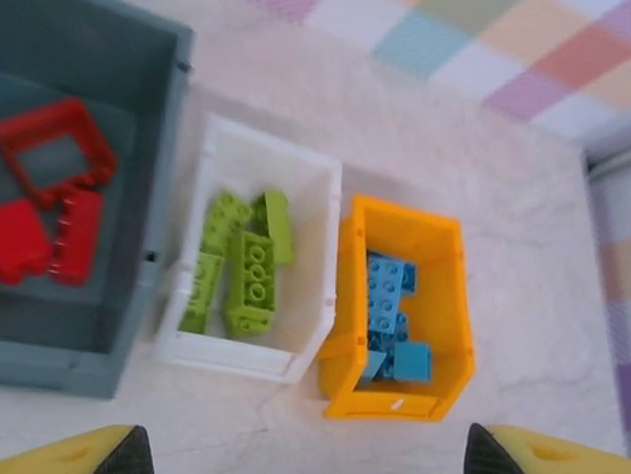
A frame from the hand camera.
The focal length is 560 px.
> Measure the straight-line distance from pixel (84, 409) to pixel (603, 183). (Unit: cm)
78.1 cm
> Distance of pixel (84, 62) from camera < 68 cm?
Yes
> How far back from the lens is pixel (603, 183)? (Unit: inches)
33.2 in
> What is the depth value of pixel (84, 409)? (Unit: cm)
38.1 cm
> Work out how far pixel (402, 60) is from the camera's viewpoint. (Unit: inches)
25.9 in
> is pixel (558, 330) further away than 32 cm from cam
Yes
